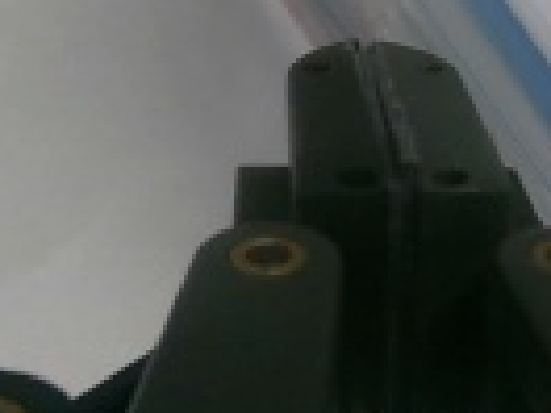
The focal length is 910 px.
the spot at pixel (x=56, y=68) depth from viewpoint:
15.2 centimeters
the spot at pixel (x=544, y=410) depth from viewpoint:
6.9 centimeters
which nearer the spot at pixel (x=310, y=18) vs the spot at pixel (x=331, y=365):
the spot at pixel (x=331, y=365)
camera depth of the spot at pixel (x=106, y=156):
15.2 centimeters
